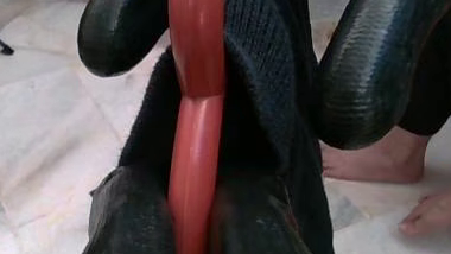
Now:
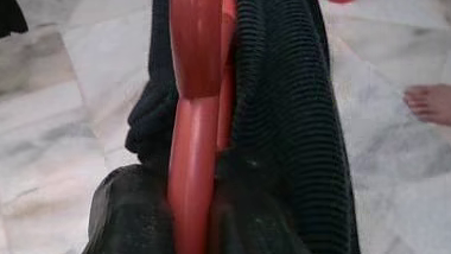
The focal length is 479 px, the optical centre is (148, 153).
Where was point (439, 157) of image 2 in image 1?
[339, 211]
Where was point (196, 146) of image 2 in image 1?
moved
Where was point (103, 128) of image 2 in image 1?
[12, 200]
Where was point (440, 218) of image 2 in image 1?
out of view
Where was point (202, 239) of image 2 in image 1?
on the gripper
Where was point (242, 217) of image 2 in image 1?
on the gripper
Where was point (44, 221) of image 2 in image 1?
out of view
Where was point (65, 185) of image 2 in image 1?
out of view
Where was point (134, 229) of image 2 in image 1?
on the gripper
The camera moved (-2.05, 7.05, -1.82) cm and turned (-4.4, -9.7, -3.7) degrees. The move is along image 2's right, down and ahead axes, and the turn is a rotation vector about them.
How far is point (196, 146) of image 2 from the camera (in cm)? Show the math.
In image 1: it moved, so can't triangulate
Depth ≈ 7.3 cm
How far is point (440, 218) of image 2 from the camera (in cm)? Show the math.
In image 1: out of view, so can't triangulate
Depth ≈ 85.0 cm
